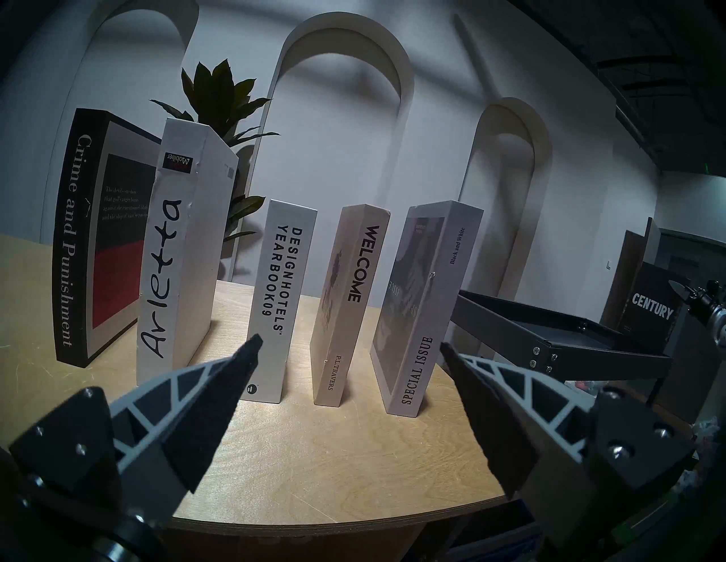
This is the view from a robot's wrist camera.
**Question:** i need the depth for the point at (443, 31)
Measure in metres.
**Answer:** 1.497 metres.

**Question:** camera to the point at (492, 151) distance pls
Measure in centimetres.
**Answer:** 198.9 centimetres.

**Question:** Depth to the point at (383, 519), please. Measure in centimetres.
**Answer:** 19.7 centimetres.

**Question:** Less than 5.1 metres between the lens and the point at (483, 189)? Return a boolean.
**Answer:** True

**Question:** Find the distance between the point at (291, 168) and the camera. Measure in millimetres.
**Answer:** 1648 millimetres.

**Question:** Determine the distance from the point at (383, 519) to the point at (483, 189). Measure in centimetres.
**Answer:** 226.1 centimetres.

